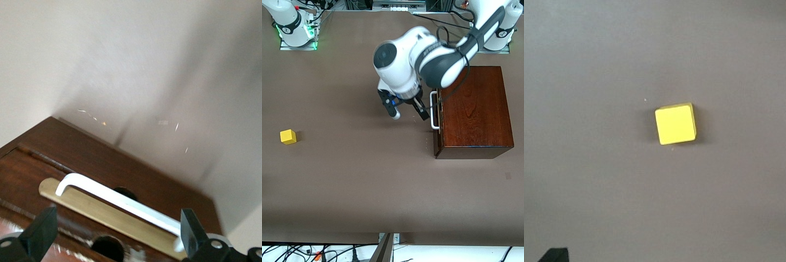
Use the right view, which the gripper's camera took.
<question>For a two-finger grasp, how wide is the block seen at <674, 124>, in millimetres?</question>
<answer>55 mm.</answer>
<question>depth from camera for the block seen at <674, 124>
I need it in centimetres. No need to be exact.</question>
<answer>52 cm.</answer>
